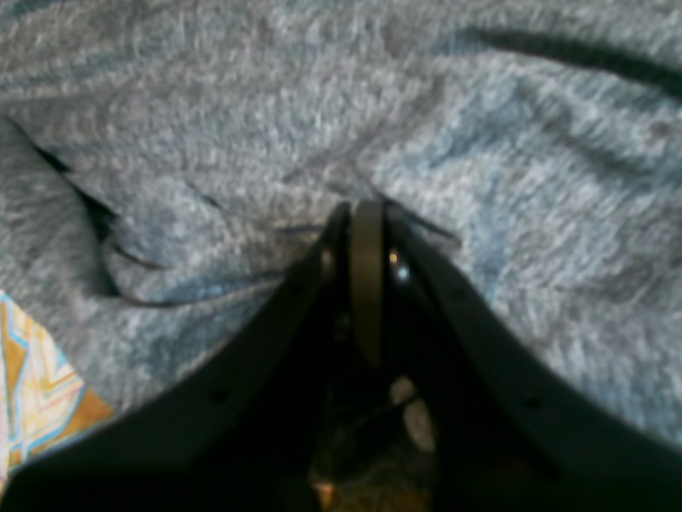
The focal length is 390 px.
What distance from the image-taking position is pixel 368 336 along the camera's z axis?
0.319 feet

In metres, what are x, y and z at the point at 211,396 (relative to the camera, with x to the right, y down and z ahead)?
(-0.019, 0.021, 0.060)

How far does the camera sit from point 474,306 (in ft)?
0.242

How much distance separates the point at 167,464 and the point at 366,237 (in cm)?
6.2

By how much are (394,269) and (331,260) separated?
15 mm

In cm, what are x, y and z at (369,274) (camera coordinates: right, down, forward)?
(0.7, 0.4, 9.5)

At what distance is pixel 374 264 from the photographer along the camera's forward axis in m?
0.094

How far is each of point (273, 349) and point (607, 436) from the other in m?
0.051

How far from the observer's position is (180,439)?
52 mm

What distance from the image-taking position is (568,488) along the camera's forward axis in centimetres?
4.1

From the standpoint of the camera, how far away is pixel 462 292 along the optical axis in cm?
7.7

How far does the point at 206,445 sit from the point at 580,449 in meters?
0.047

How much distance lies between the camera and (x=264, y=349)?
2.72 inches

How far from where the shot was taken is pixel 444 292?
0.254 feet

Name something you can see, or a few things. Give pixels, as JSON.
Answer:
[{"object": "fabric", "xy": [489, 141]}]
